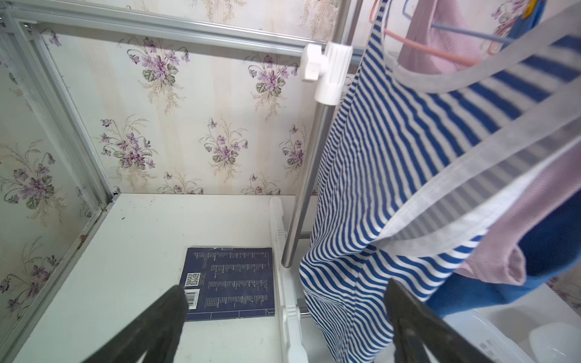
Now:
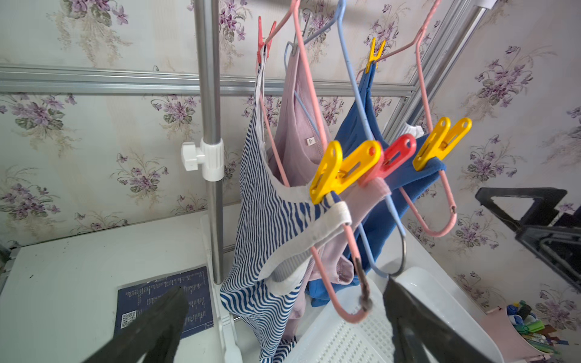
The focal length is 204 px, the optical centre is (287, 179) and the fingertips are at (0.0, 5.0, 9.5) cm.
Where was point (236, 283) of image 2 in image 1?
[329, 249]
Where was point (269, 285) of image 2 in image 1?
[395, 248]
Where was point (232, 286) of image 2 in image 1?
[321, 253]
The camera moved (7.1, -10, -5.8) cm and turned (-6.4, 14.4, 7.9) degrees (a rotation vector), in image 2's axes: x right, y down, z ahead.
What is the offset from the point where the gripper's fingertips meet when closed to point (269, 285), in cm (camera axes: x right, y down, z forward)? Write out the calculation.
Same point in image 1: (395, 248)
Lens distortion: small
With the camera's turn undone = (395, 248) rotated by (6.4, -14.4, -7.9) degrees = (340, 208)
Parallax in y = 208 − 285 = -77 px
Pixels from centre = 208 − 179 = 29 px
Depth = (focal length × move down − pixels from centre × move ahead) ÷ parallax = (204 × (-10) − 29 × (-5.8)) ÷ (-77) = (-2040 − (-168.2)) ÷ (-77) = -1871.8 ÷ (-77) = 24.3 cm
Right of the camera ≈ -2.1 cm
Down from the camera ≈ 11.9 cm
From the fingertips = (right, down, depth) − fingertips = (-2.1, 11.9, 24.3) − (0.0, 5.0, 9.5) = (-2.1, 6.9, 14.8) cm
Would closing now pinch that exact spot? no
